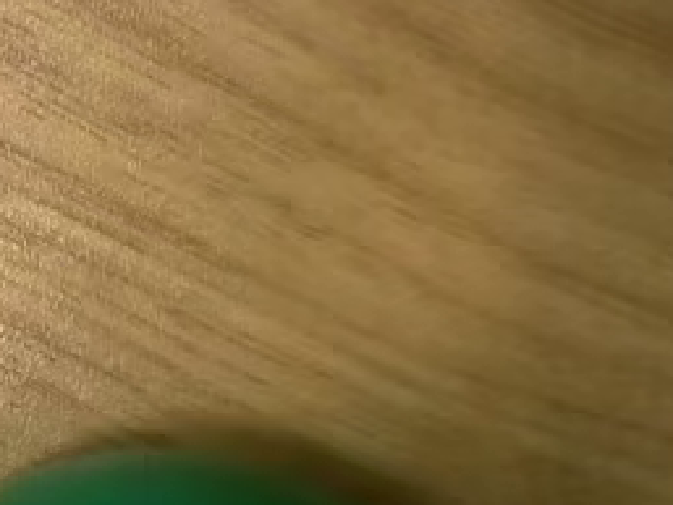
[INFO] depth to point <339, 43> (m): 0.091
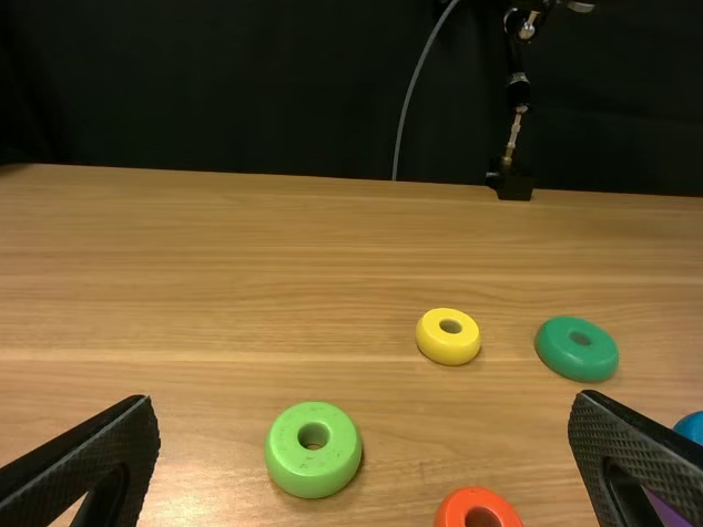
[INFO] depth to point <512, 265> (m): 0.445
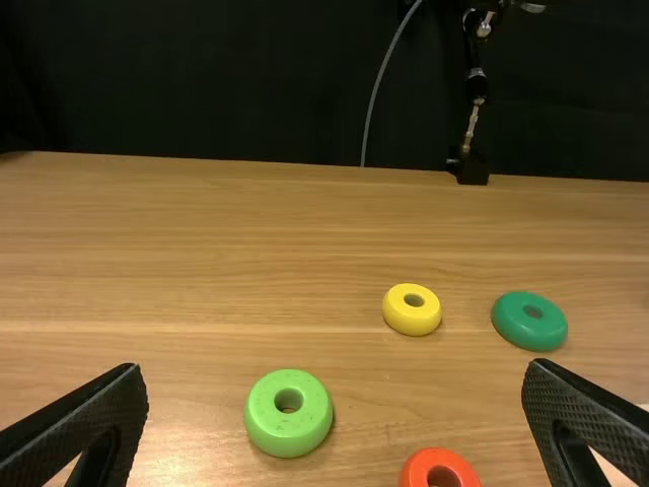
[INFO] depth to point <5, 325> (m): 0.291
